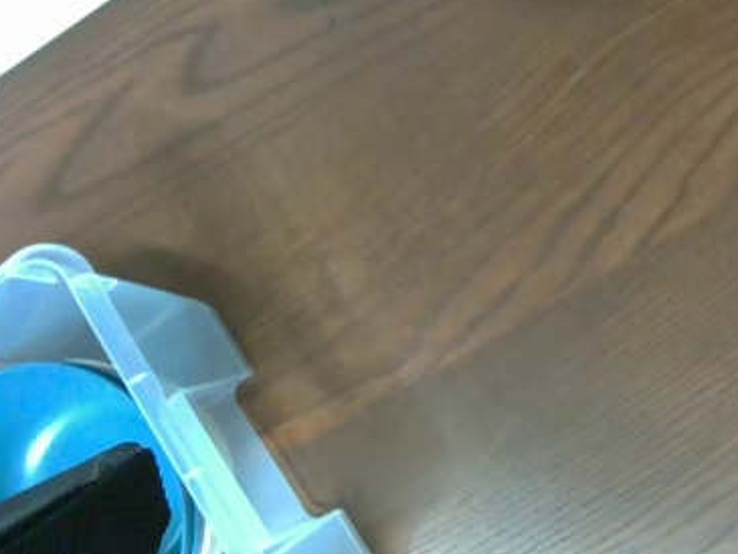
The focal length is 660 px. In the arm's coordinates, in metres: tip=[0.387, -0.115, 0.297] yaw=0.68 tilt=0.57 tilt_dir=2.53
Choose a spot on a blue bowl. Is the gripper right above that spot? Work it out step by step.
Blue bowl: pixel (43, 413)
Spot straight below the gripper: (559, 384)
Gap right in the picture: about -0.304 m
Gap up in the picture: about -0.019 m
Picture right, in the arm's axes = (cos(yaw), sin(yaw)) = (cos(0.68), sin(0.68)) = (0.778, 0.629)
Picture up, in the arm's axes = (-sin(yaw), cos(yaw)) = (-0.629, 0.778)
Move = gap right * picture right + gap up * picture up = -0.304 * (0.778, 0.629) + (-0.019) * (-0.629, 0.778) = (-0.225, -0.206) m
New position = tip + move = (0.387, -0.115) + (-0.225, -0.206) = (0.162, -0.321) m
Distance to move = sqrt((-0.225)^2 + (-0.206)^2) = 0.305 m
Lined up (within 0.02 m)? 0.305 >= 0.02, so no
